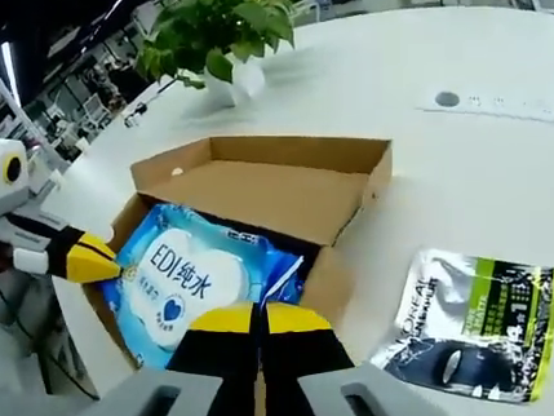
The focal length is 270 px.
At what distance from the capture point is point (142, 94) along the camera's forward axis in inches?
55.91

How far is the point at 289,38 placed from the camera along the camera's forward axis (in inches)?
19.26

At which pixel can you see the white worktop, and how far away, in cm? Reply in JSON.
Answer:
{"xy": [465, 162], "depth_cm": 25.9}

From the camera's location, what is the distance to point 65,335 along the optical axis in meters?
1.287

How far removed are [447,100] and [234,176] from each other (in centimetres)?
33.6

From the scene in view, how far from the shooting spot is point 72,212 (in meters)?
0.703

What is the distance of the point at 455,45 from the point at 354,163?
418 mm

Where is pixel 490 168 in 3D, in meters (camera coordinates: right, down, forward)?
(0.243, -0.037, 0.237)

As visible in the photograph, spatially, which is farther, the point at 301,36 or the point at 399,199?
the point at 301,36

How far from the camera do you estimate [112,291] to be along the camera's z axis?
0.190 meters

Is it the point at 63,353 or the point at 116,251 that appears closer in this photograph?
the point at 116,251

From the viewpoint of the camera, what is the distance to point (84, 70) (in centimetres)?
450.6

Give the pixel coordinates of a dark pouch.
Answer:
(474, 326)

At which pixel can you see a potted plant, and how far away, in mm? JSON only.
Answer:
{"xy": [216, 26], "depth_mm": 441}

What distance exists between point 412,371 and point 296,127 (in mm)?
392

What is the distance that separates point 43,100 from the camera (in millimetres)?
4114

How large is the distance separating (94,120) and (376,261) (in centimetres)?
522.0

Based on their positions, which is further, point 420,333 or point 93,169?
point 93,169

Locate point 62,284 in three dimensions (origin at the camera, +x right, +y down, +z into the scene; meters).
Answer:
(-0.479, 0.190, 0.460)

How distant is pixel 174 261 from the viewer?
17.6cm
